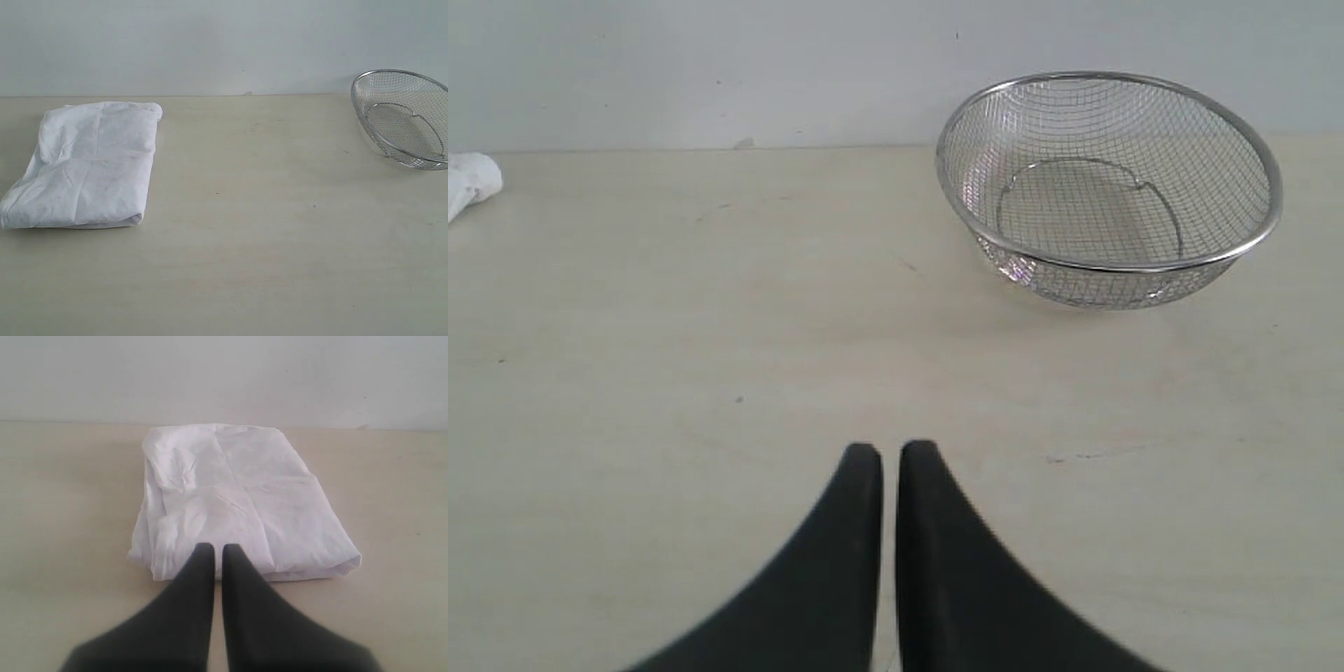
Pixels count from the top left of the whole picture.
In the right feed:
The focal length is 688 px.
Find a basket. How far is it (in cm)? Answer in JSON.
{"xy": [1106, 182], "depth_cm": 56.8}
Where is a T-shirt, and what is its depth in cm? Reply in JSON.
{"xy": [469, 179], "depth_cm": 59.7}
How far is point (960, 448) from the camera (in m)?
0.353
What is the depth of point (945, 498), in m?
0.095
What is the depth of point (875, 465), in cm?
10.5
